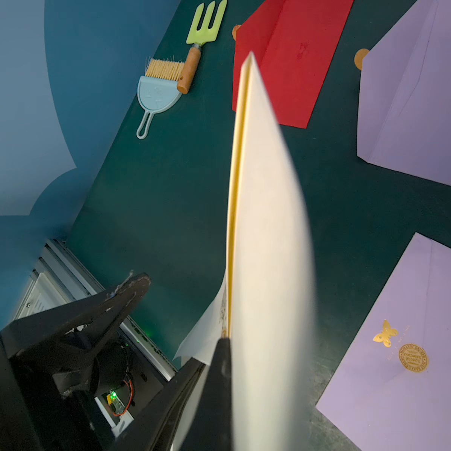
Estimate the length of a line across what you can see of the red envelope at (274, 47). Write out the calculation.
Real size: about 15.5 cm
Endpoints: (236, 34), (328, 67)
Apparent size = sqrt((328 - 236)^2 + (67 - 34)^2) = 98 px
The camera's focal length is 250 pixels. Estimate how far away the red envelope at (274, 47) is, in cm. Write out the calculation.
Depth = focal length * real size / apparent size = 250 * 15.5 / 98 = 39.5 cm
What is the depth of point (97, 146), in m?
0.56
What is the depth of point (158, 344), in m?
0.40
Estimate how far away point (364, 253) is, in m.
0.31
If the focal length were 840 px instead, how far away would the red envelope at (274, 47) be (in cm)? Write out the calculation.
Depth = focal length * real size / apparent size = 840 * 15.5 / 98 = 132.9 cm
